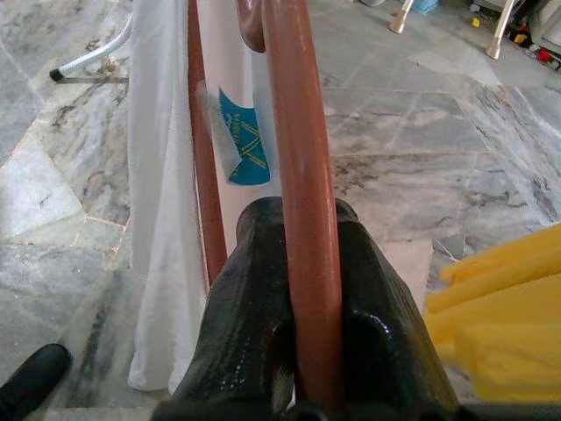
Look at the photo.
**Which is further into the scene, the surface at column 68, row 140 or the surface at column 393, row 110?**
The surface at column 393, row 110.

**Estimate how far the surface at column 431, row 193 lies from the surface at column 26, row 66 in the physical scene. (Unit: m)**
1.234 m.

**What's the depth of the surface at column 431, row 193 in this frame? (Unit: m)**
1.109 m.

**the camera and the surface at column 62, row 163 more than 0.5 m apart? (Y/N)**
Y.

**Please give distance of the surface at column 62, row 163 from the surface at column 74, row 174. (Unit: m)**
0.045 m.

**At what distance from the camera does the surface at column 74, row 174 appear? (Unit: m)**
0.879 m.

**What's the range from the camera to the surface at column 120, row 175? (Unit: m)**
0.905 m.

